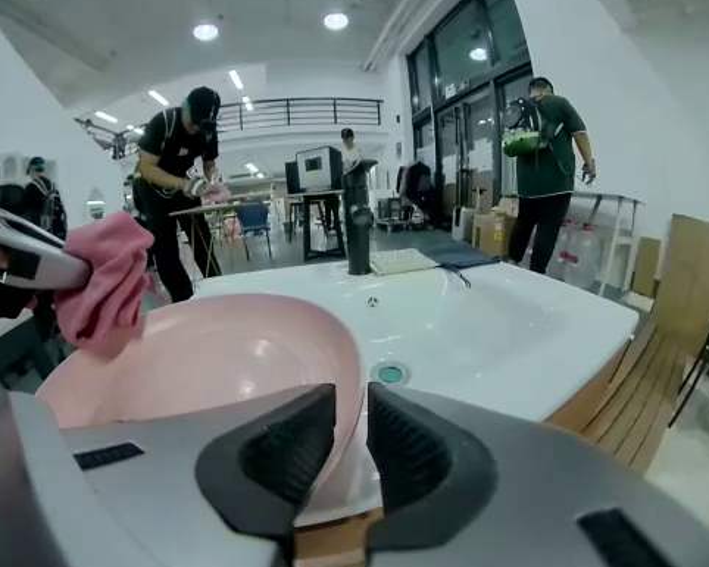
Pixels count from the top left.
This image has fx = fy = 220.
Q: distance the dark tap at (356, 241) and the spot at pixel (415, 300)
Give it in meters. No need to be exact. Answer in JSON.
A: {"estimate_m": 0.15}
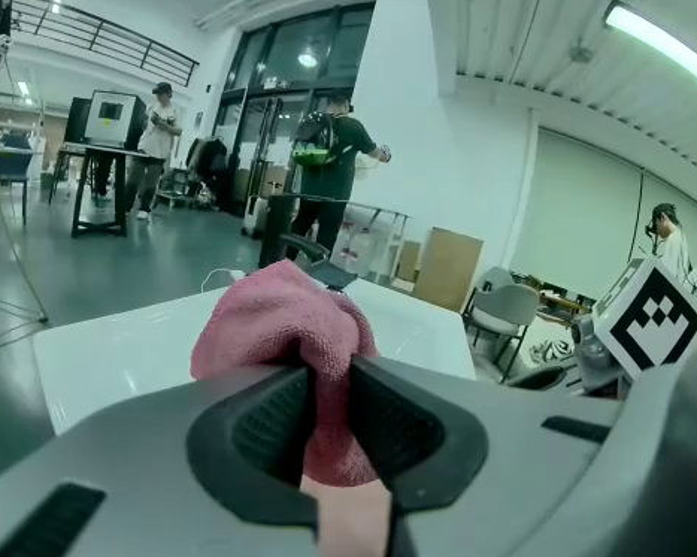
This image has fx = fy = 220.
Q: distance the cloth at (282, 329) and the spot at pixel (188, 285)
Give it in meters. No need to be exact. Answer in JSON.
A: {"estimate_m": 1.63}
